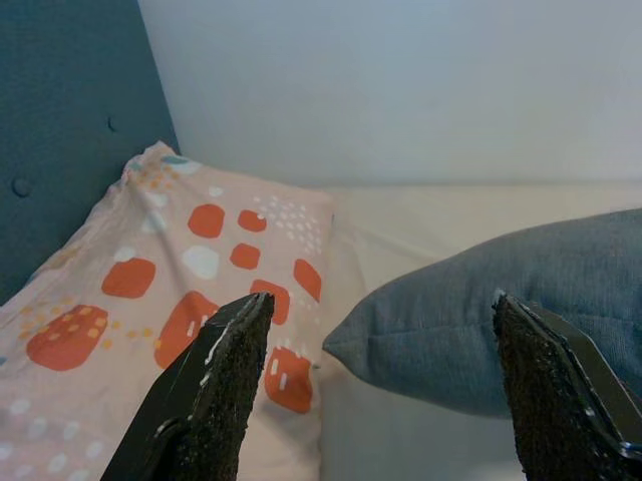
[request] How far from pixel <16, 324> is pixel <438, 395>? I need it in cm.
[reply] 38.6 centimetres
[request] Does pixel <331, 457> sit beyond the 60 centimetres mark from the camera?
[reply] no
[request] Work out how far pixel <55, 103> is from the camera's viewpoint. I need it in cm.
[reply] 50.7 centimetres
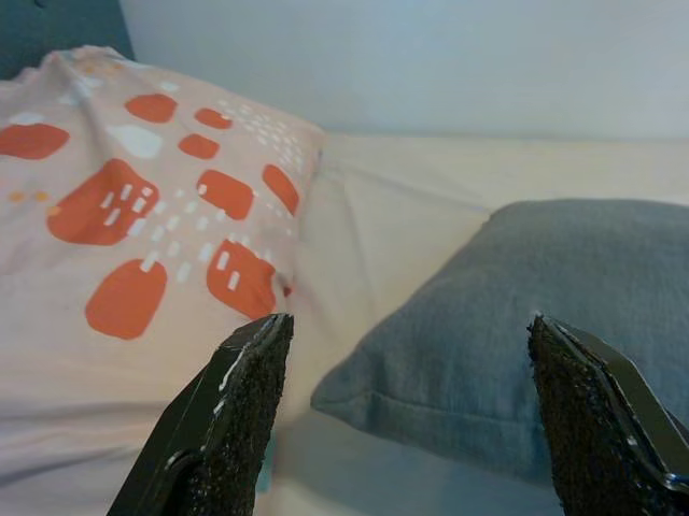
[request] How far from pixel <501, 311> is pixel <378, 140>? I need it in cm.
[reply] 63.7 centimetres
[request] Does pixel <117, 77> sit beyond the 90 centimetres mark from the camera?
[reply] no
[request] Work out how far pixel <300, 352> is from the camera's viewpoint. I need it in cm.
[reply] 40.3 centimetres
